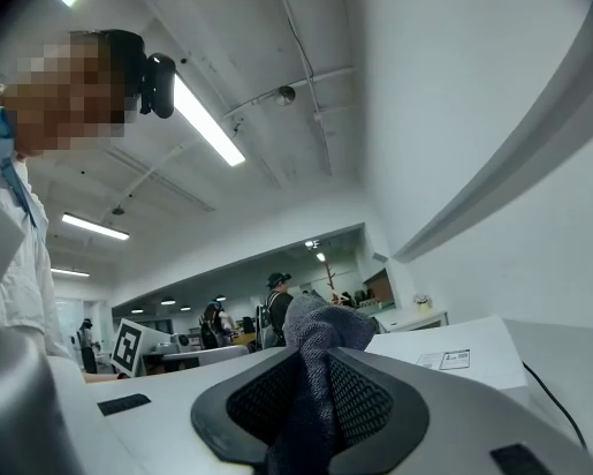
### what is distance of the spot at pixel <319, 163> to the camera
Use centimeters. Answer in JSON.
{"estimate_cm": 285.4}

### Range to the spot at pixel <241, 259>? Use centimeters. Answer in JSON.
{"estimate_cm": 287.9}

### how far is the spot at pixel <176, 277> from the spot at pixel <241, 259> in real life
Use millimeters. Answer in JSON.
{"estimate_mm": 1614}

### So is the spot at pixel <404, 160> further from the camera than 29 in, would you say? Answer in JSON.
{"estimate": true}

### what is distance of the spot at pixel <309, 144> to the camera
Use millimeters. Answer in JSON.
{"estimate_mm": 2470}

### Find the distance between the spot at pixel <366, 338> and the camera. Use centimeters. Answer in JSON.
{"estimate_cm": 10.8}

